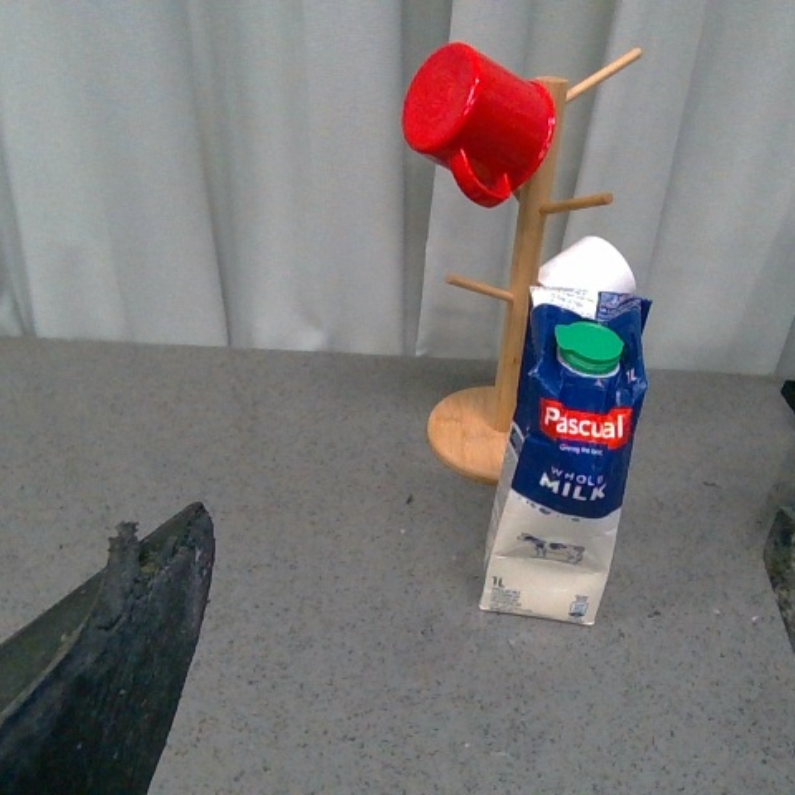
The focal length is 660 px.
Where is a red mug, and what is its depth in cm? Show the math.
Location: (481, 120)
Edge pixels: (420, 66), (536, 168)
Apparent size = √((536 - 420)² + (168 - 66)²) = 154 px
Physical size ≈ 9.3 cm
Distance = focal length · physical size / apparent size = 660 · 9.3 / 154 = 39.9 cm
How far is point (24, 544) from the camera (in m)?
0.454
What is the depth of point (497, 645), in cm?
40.9
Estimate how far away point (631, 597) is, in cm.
44.7
